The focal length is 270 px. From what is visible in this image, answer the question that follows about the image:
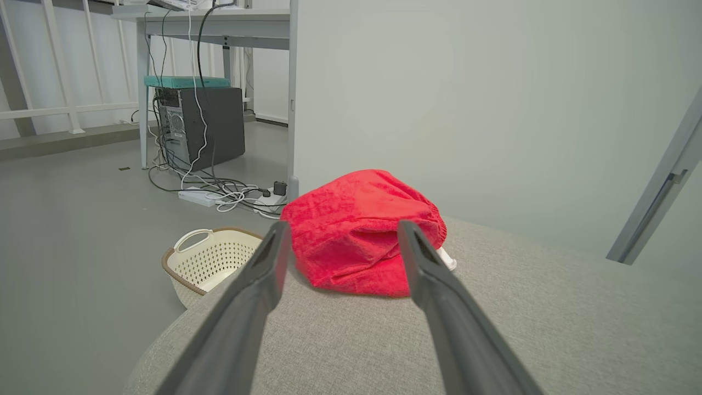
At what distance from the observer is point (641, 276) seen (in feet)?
1.242

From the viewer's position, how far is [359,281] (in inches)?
11.47

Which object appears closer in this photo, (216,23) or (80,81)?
(216,23)

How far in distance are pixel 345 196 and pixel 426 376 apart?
0.195 m

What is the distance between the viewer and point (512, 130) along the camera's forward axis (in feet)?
2.149

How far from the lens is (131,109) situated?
2.076 metres

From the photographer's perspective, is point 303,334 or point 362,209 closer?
point 303,334

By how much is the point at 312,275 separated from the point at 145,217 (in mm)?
1118

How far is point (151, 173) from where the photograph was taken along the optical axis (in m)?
1.490

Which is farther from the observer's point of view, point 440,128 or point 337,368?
point 440,128

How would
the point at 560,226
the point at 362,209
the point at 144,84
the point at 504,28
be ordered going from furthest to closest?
1. the point at 144,84
2. the point at 560,226
3. the point at 504,28
4. the point at 362,209

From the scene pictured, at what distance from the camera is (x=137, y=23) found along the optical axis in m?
1.165

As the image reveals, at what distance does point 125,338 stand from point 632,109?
1.246 metres

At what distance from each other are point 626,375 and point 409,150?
62.3 cm

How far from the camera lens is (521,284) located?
330 millimetres

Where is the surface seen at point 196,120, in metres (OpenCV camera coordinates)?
(-0.860, -0.393, 1.500)

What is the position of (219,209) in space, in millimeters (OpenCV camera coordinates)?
(-577, 85, 1187)

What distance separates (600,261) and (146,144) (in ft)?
6.359

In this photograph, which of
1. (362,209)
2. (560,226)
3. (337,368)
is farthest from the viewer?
(560,226)

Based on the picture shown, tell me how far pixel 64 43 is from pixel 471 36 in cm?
226.4

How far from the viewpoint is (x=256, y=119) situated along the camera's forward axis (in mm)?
3238

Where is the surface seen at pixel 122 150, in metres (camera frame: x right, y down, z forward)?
(-1.564, -0.278, 1.804)

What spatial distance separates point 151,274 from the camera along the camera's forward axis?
79.9 cm
